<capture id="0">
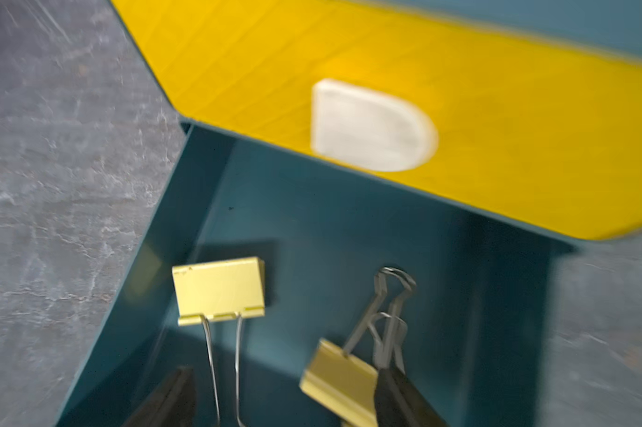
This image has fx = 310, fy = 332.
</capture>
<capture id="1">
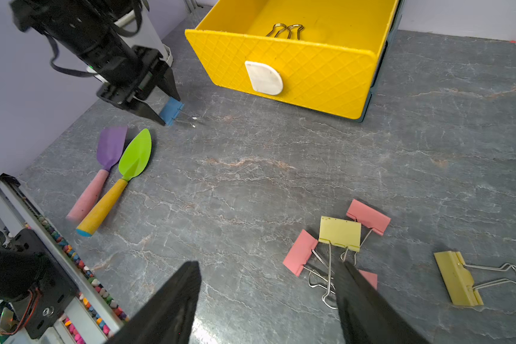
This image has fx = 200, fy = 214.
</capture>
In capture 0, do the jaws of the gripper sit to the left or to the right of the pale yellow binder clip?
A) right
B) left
A)
